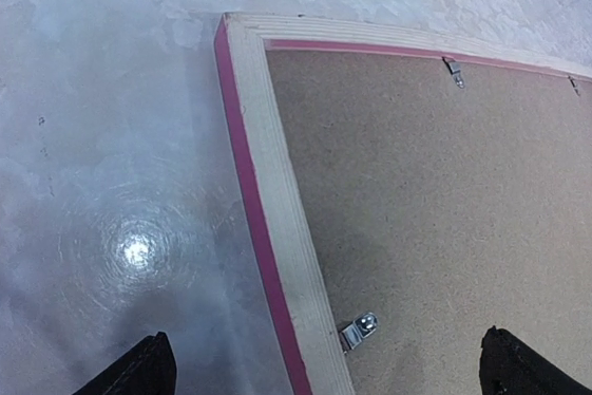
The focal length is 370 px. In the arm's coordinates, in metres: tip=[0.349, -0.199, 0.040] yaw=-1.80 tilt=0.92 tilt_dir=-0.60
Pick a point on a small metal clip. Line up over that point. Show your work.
Small metal clip: at (359, 330)
Spot straight below the gripper: (304, 353)
Gap right in the image ≈ 0.024 m
Gap up in the image ≈ 0.007 m
Image right, in the arm's axes = (cos(yaw), sin(yaw)) = (cos(-1.80), sin(-1.80)) = (-0.227, -0.974)
Image up, in the arm's axes = (-sin(yaw), cos(yaw)) = (0.974, -0.227)
Move = gap right × image right + gap up × image up = 0.024 × (-0.227, -0.974) + 0.007 × (0.974, -0.227) = (0.001, -0.025) m
New position = tip + move = (0.349, -0.199) + (0.001, -0.025) = (0.350, -0.224) m
Distance to move = √(0.001² + (-0.025)²) = 0.025 m
Lined up already (within 0.02 m)? 0.025 ≥ 0.02, so no
